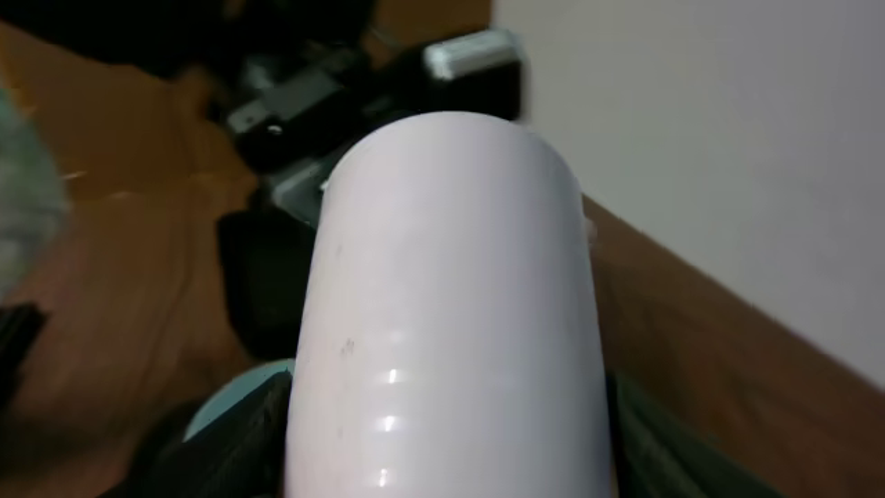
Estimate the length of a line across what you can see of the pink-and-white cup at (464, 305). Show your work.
Actual span ≈ 6.0 cm
Edges: (304, 305), (595, 305)
Span in pixels = 595 - 304 = 291 px
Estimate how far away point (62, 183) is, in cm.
78.2
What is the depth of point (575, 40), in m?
0.665
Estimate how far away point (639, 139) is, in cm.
59.0
